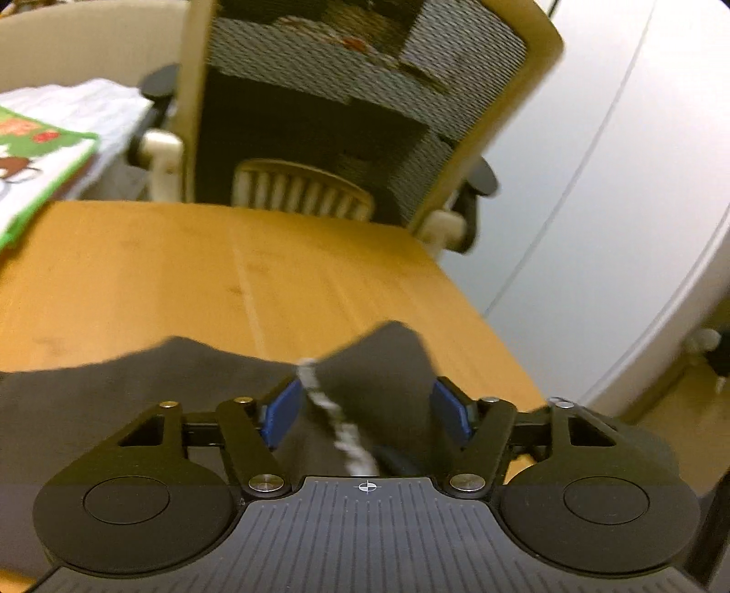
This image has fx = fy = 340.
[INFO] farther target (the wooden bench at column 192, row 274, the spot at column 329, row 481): The wooden bench at column 192, row 274
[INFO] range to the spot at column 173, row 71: 38cm
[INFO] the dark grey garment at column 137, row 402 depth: 15cm
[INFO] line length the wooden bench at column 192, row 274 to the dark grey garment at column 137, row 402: 13cm
